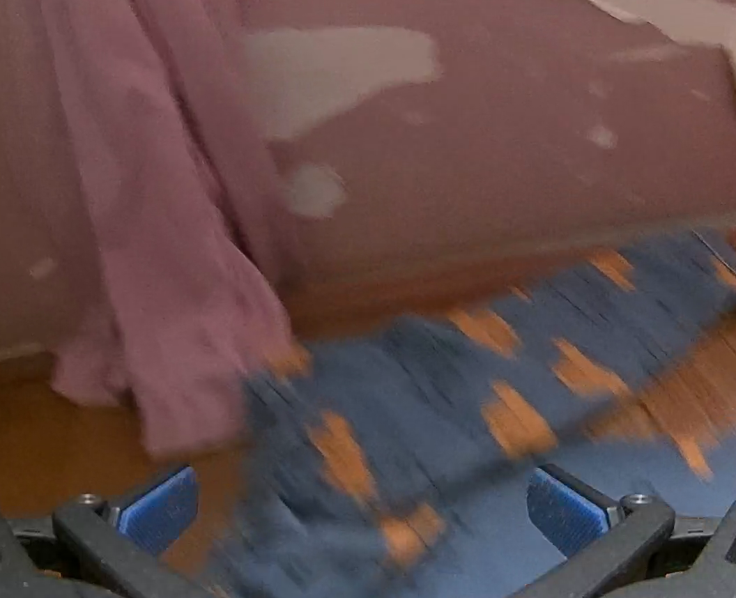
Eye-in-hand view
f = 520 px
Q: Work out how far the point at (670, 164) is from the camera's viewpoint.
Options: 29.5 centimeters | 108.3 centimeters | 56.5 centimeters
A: 56.5 centimeters
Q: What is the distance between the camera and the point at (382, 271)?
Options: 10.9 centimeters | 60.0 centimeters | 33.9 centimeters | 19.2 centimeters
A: 60.0 centimeters
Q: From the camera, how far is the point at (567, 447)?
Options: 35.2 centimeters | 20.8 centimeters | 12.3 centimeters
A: 35.2 centimeters
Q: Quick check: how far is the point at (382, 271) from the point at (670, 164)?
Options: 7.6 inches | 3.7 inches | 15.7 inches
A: 15.7 inches
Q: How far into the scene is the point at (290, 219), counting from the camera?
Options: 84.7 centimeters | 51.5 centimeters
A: 51.5 centimeters
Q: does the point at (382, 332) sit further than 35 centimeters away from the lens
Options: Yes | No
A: Yes
